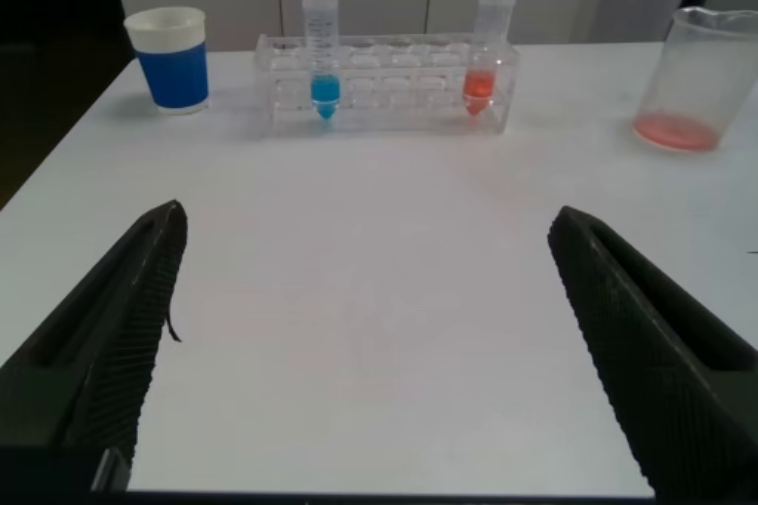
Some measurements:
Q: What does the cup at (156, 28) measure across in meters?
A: roughly 0.064m
